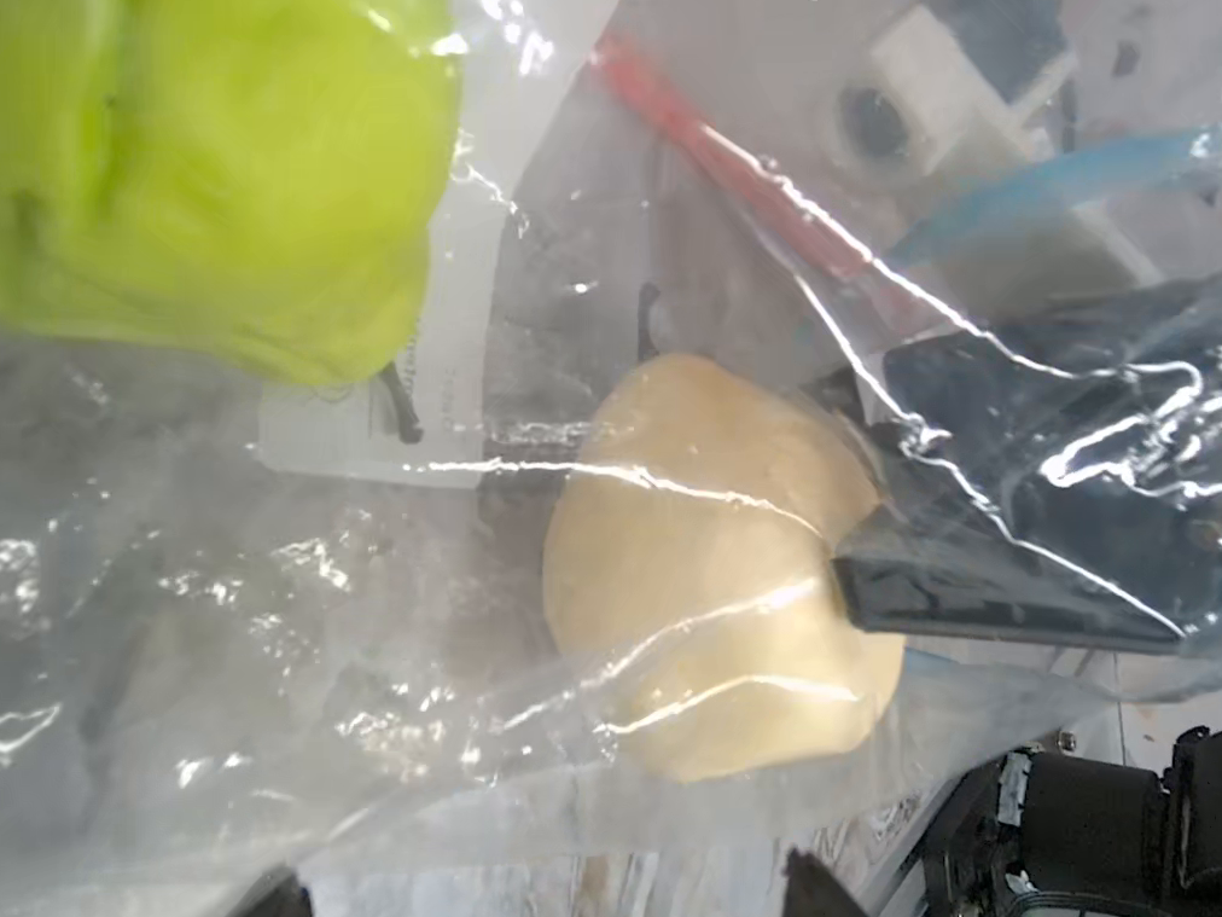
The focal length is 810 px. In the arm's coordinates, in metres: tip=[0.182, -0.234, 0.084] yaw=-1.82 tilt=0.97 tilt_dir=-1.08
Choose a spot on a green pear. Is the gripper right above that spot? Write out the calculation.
Green pear: at (155, 137)
Where the gripper would land: (248, 782)
Error right in the picture: about -0.045 m
Error up in the picture: about 0.074 m
Picture right, in the arm's axes = (cos(yaw), sin(yaw)) = (cos(-1.82), sin(-1.82)) = (-0.247, -0.969)
Picture up, in the arm's axes = (-sin(yaw), cos(yaw)) = (0.969, -0.247)
Move = error right * picture right + error up * picture up = -0.045 * (-0.247, -0.969) + 0.074 * (0.969, -0.247) = (0.083, 0.025) m
New position = tip + move = (0.182, -0.234) + (0.083, 0.025) = (0.265, -0.209) m
Distance to move = sqrt(0.083^2 + 0.025^2) = 0.087 m
Lined up (within 0.02 m)? 0.087 >= 0.02, so no
